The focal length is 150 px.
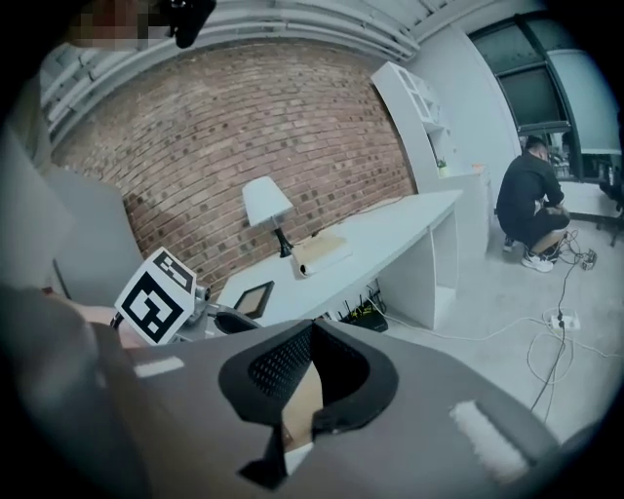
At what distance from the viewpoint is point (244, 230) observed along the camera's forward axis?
0.755 metres

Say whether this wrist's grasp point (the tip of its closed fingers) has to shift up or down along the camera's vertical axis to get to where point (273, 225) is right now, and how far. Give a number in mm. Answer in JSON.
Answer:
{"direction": "up", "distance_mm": 156}

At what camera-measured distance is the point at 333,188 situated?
928 mm

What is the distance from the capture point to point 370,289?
3.423ft

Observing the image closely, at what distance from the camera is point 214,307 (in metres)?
0.180

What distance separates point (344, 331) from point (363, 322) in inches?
41.16

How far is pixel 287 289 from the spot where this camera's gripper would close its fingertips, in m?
0.283

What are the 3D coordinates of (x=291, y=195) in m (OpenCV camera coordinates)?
(-0.138, -0.307, 0.829)

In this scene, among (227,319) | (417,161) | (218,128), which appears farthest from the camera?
(417,161)

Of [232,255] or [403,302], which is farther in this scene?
[403,302]

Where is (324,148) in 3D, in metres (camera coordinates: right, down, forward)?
(0.064, -0.658, 0.866)

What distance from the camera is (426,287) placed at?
632 millimetres

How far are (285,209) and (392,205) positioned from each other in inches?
24.80

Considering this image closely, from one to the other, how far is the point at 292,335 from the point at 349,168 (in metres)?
1.103

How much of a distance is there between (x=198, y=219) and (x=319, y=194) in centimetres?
71.4

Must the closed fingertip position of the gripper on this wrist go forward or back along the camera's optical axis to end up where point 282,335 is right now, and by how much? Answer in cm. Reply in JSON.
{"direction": "back", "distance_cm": 2.7}

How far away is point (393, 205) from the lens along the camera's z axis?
78.8 cm

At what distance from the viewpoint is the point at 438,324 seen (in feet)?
2.245

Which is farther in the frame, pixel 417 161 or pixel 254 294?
pixel 417 161

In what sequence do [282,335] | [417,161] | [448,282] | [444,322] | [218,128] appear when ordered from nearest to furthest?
[282,335]
[218,128]
[444,322]
[448,282]
[417,161]

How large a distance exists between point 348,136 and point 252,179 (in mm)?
768

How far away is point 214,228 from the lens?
2.275 ft

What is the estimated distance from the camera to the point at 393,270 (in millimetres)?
817

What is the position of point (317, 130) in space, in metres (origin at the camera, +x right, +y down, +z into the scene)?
(0.019, -0.788, 0.829)

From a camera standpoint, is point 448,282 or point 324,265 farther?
point 448,282

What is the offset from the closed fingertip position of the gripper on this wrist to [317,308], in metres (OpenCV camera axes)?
(0.013, 0.069, 0.175)

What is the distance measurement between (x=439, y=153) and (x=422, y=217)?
1637 millimetres
